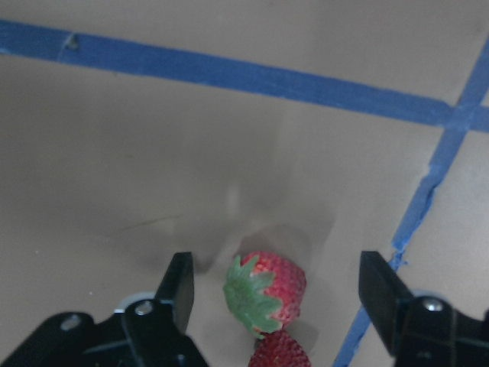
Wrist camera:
Let me know the depth of the strawberry @ <265, 284>. In meters, please. Roughly is fine. Just the number.

0.13

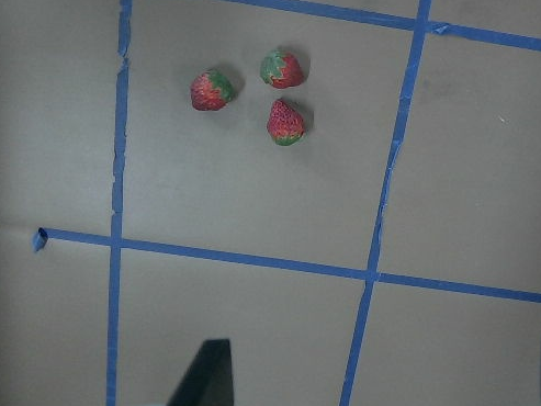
Let me know the depth of the strawberry @ <285, 124>. In meters, please. Roughly is fine. Just the number.

0.42

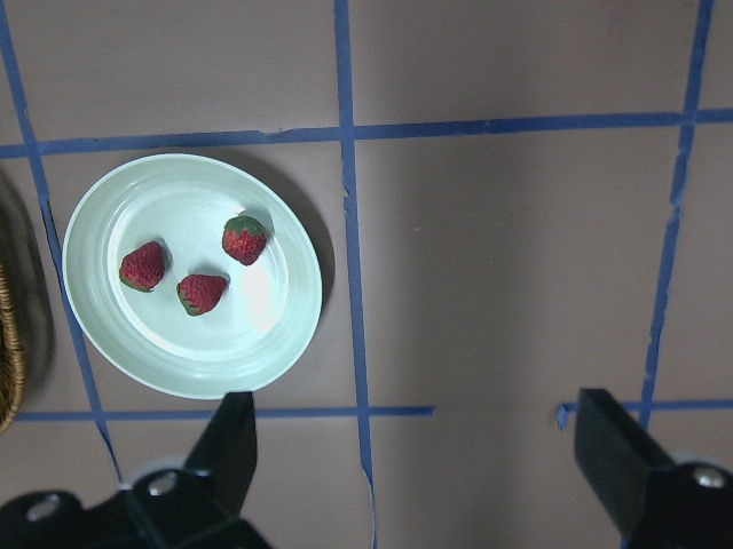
Let me know the depth of the strawberry @ <143, 269>. In meters, please. Roughly is fine. Just the number.

0.40

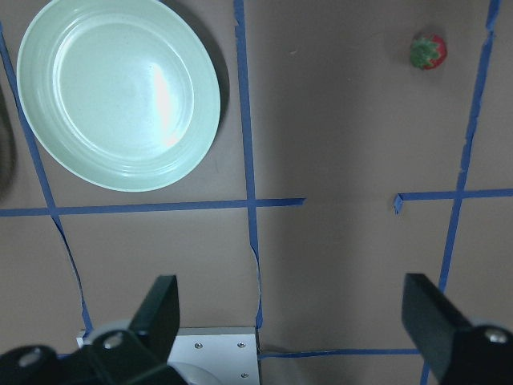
Let me know the depth of the strawberry. In meters, please. Roughly is fine. Just the number.

0.34

